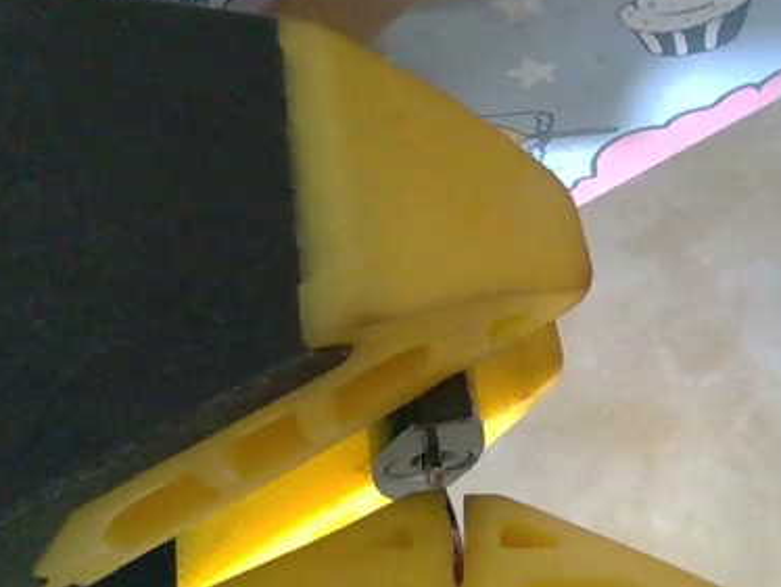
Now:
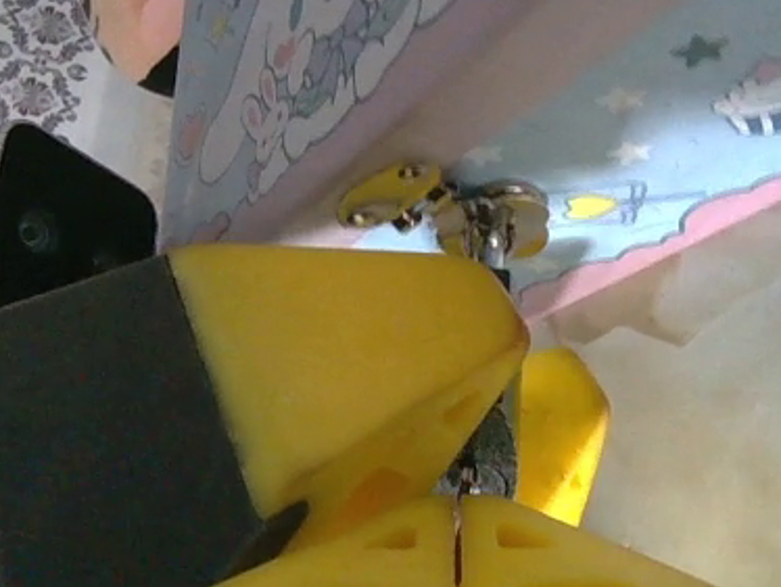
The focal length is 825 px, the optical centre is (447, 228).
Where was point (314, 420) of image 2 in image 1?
moved
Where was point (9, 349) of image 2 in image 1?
moved
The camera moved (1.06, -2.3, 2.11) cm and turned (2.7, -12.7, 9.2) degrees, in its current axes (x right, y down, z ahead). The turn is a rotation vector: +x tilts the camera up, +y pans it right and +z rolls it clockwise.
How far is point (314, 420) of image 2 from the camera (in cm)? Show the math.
Match in image 1: it moved, so can't triangulate
Depth by eye ≈ 8.2 cm
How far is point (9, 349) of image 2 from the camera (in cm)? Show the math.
Match in image 1: it moved, so can't triangulate
Depth by eye ≈ 9.7 cm
